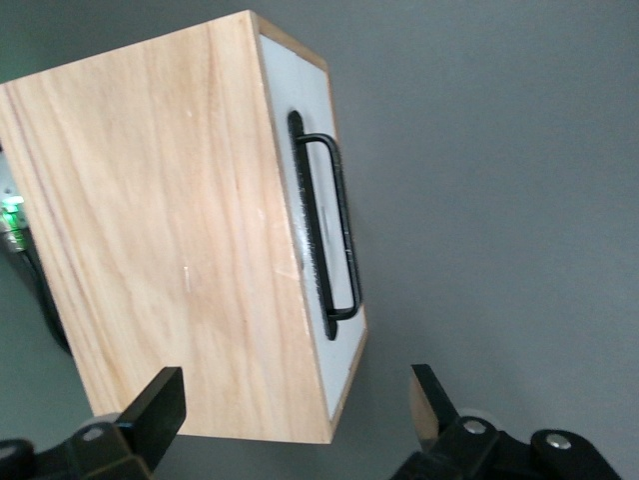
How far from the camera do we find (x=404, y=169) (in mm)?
462

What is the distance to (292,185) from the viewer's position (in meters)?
0.306

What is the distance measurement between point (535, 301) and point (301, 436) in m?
0.317

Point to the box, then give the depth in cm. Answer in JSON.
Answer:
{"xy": [171, 260], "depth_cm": 32.6}

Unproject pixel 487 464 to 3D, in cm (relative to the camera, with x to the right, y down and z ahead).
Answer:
(4.0, 5.3, 9.3)

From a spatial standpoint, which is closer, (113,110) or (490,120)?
(113,110)

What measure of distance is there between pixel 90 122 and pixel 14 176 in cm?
10.5

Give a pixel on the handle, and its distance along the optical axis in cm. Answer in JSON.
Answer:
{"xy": [345, 226], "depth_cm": 33.1}

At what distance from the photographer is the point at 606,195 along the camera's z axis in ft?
1.361

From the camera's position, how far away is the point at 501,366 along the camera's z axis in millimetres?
493

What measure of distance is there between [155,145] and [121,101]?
4.3cm

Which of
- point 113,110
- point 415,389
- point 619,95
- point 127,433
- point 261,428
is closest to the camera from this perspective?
point 127,433

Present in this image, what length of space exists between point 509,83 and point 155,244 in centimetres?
39.2

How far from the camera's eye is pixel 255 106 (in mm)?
273

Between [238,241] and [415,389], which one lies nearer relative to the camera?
[415,389]

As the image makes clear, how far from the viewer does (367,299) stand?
51.7 cm

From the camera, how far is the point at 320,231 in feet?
1.136

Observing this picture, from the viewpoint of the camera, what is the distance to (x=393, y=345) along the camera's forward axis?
0.524m

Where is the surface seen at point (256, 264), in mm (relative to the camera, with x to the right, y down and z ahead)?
(-53, 16, 306)
